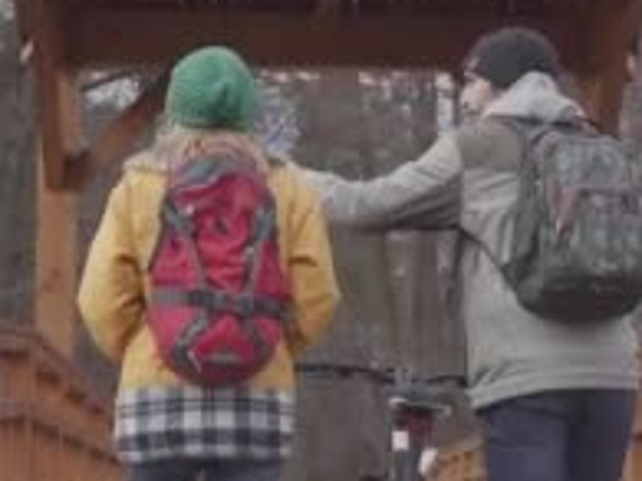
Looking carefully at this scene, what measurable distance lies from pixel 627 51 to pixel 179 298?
5.64 m

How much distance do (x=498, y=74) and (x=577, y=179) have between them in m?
0.42

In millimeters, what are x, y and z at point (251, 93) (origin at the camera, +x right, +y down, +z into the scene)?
(-140, -297, 3723)

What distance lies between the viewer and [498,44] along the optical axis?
392cm

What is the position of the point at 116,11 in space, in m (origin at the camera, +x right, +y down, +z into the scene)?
(-1.07, -1.19, 9.59)

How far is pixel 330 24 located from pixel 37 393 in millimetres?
4320

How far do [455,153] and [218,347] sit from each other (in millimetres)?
675

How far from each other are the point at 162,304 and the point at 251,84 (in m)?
0.53

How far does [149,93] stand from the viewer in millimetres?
9767

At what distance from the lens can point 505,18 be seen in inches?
380

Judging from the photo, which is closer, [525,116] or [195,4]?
[525,116]

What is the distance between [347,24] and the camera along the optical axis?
31.5 feet

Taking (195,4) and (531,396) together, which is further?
(195,4)

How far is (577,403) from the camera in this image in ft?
12.2

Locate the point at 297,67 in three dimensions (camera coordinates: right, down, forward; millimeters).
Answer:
(-122, -913, 9706)

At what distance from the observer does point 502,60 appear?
12.7 ft

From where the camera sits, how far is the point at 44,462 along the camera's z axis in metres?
5.83

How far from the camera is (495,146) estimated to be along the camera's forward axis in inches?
148

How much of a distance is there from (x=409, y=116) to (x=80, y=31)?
1765cm

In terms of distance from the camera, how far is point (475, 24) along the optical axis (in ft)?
31.7

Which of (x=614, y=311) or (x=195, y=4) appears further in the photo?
(x=195, y=4)
